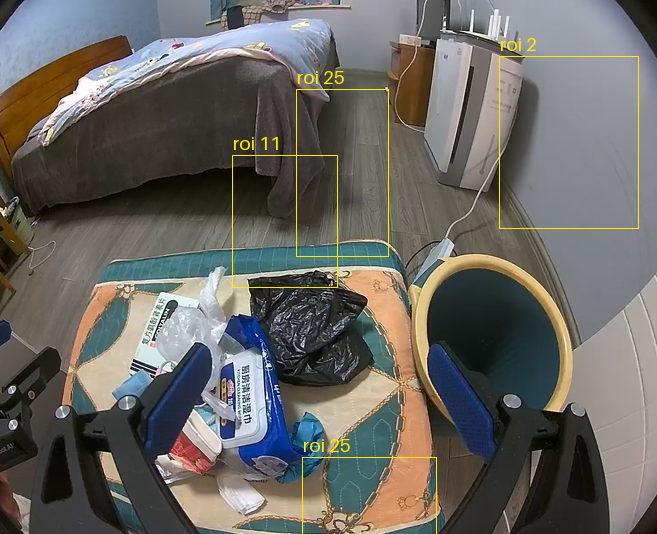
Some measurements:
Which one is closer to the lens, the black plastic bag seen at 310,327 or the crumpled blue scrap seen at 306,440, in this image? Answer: the crumpled blue scrap
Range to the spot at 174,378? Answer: 0.073 m
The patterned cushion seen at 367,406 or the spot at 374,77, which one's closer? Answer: the patterned cushion seen at 367,406
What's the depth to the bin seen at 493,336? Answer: 0.412 m
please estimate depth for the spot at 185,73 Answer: 0.536 m
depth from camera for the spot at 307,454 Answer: 0.186 m
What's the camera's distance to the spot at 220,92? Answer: 0.572 m
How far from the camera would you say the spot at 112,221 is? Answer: 0.836 m
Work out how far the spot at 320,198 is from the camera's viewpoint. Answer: 0.871 m
